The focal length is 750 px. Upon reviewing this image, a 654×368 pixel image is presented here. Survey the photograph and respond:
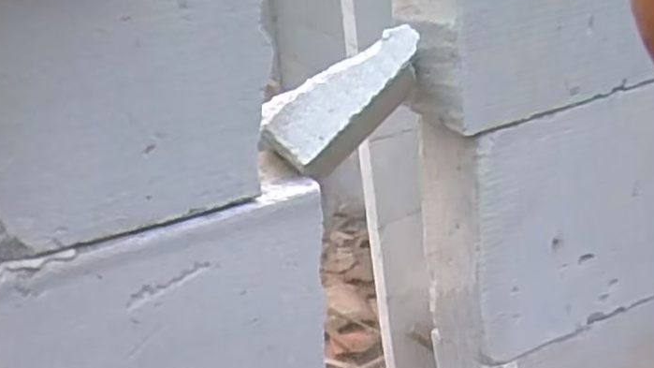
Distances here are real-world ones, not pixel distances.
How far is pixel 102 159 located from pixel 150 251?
2.37 inches

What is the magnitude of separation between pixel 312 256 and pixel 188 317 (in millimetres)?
82

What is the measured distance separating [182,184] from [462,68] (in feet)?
0.630

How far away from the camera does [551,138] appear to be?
52.2 centimetres

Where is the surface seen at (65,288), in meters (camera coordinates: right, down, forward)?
(-0.137, 0.055, 0.392)

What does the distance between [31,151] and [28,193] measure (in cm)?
2.2

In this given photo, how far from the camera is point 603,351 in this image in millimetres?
645

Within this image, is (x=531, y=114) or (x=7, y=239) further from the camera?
(x=531, y=114)

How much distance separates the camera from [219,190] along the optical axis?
1.352ft

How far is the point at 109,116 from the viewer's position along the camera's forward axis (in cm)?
36.9

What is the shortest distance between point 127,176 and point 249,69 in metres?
0.085

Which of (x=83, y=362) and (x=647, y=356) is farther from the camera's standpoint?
(x=647, y=356)

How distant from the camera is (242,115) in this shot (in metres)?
0.402

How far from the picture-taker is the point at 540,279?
0.570 metres

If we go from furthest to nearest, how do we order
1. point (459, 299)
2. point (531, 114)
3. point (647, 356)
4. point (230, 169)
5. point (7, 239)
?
1. point (647, 356)
2. point (459, 299)
3. point (531, 114)
4. point (230, 169)
5. point (7, 239)

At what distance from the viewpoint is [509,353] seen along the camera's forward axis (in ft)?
1.921

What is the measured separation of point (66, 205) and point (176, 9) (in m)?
0.112

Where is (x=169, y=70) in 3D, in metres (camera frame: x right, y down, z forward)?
(-0.079, -0.057, 0.375)

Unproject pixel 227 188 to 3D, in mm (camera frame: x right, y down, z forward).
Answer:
(-55, 3, 414)

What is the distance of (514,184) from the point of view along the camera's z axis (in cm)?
52.3

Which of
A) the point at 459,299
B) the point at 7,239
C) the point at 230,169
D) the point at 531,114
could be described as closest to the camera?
the point at 7,239

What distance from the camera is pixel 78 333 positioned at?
1.328 feet

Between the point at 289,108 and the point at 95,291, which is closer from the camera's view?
the point at 95,291
